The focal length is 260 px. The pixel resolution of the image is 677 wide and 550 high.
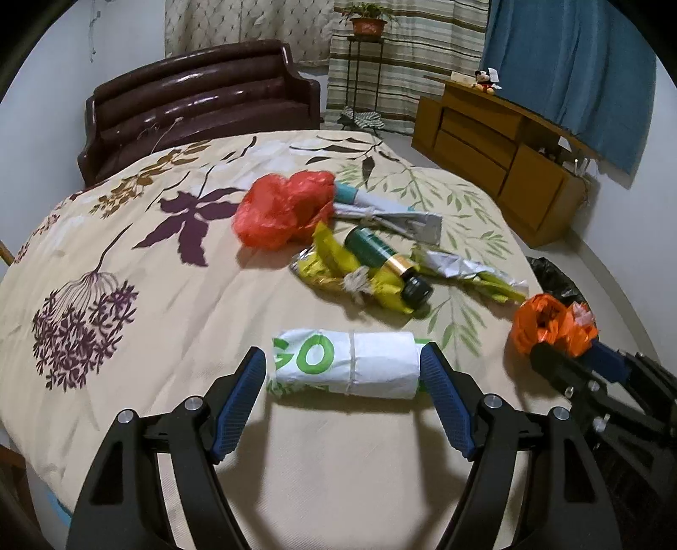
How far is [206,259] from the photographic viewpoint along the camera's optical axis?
18.2cm

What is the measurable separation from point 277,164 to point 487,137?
150.3cm

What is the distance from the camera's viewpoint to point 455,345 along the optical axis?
14.9 centimetres

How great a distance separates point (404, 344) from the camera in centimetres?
12.1

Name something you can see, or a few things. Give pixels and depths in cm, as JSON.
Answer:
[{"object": "red bag", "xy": [283, 207], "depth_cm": 17.1}, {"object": "tube", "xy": [381, 207], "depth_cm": 22.4}, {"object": "silvery wrapper", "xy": [457, 266], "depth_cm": 17.4}, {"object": "floral cloth", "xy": [126, 236], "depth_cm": 19.7}, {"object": "yellow wrapper", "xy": [326, 253], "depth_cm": 17.1}, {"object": "brown sofa", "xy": [198, 101], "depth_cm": 145.7}]

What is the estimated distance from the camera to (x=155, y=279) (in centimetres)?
16.6

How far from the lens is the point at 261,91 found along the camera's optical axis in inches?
66.27

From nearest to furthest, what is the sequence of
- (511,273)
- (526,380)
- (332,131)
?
(526,380)
(511,273)
(332,131)

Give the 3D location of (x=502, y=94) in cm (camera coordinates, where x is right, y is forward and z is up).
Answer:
(106.1, 112.6, 126.6)

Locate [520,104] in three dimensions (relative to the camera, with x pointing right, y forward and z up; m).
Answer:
(1.282, 1.189, 1.297)

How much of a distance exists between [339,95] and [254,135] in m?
2.140

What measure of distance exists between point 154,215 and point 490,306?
32.7 cm

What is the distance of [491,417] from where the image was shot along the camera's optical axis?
0.064m

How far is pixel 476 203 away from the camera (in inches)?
10.03

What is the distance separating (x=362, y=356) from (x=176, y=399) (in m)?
0.107

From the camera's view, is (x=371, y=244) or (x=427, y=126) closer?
(x=371, y=244)

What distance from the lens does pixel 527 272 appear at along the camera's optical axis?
0.638ft

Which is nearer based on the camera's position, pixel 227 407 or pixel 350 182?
pixel 227 407
